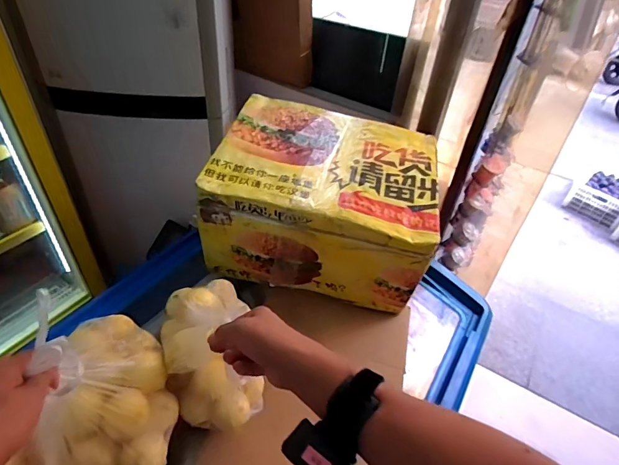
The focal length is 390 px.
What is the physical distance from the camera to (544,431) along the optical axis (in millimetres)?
1362

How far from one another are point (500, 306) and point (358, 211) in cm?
143.1

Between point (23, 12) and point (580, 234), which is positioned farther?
point (580, 234)

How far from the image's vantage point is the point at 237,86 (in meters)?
1.268

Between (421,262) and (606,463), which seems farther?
(606,463)

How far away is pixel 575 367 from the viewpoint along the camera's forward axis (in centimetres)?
156.7

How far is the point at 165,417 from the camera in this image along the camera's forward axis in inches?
20.62

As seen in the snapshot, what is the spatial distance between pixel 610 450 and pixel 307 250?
4.526ft

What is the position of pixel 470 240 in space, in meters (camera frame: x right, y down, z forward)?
(0.486, 0.024, 1.190)

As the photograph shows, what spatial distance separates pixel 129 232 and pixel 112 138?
33.5cm

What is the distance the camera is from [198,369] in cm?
53.3

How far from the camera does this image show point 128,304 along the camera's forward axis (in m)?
0.783

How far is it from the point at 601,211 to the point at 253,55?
2.096m

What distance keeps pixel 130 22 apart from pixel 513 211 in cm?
104.1

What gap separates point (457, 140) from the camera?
1.097 meters

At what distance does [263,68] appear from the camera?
1276mm

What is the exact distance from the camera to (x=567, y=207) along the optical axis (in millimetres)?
2331

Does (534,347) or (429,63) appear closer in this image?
(429,63)

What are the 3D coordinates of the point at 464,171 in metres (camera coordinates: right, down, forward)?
(0.440, -0.174, 1.117)

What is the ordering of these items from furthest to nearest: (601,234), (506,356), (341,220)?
1. (601,234)
2. (506,356)
3. (341,220)

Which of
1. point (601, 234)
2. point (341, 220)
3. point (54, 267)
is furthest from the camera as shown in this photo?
point (601, 234)

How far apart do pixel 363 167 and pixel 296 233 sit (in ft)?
0.626

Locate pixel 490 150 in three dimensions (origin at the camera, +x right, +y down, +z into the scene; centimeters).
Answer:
(50.5, -23.0, 109.6)
